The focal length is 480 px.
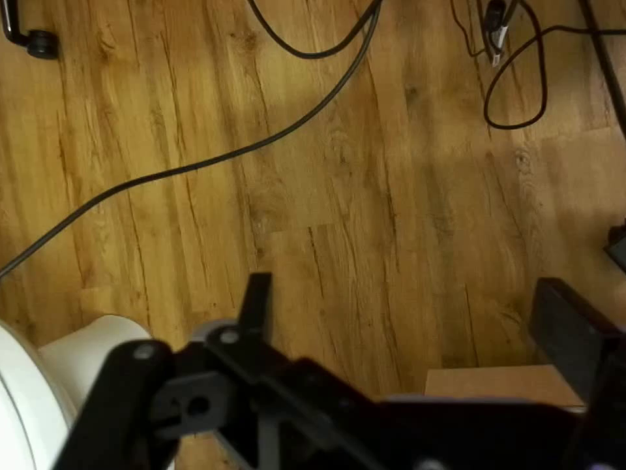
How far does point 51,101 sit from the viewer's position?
1.143 metres

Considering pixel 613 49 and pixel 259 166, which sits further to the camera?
pixel 259 166

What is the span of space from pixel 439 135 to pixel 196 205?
528mm

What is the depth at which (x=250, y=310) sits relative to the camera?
0.131m

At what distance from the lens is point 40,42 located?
1.090m

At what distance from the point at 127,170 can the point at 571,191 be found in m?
0.914

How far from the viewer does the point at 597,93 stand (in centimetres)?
81.0

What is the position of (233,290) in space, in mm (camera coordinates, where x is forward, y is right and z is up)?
(1034, -172, -119)

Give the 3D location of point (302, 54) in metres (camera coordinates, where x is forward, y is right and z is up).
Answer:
(0.946, -0.020, 0.356)

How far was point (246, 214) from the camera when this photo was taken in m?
1.014

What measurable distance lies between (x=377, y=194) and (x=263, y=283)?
801 mm

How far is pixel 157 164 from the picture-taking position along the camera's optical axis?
1.072 meters

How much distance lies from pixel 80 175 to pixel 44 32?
332mm

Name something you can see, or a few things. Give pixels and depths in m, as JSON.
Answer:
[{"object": "toilet", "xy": [10, 391], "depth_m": 0.752}]

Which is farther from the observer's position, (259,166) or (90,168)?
(90,168)

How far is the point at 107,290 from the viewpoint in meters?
1.133

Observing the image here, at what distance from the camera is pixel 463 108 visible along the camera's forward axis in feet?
2.865

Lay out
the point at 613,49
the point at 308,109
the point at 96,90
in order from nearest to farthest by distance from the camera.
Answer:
1. the point at 613,49
2. the point at 308,109
3. the point at 96,90
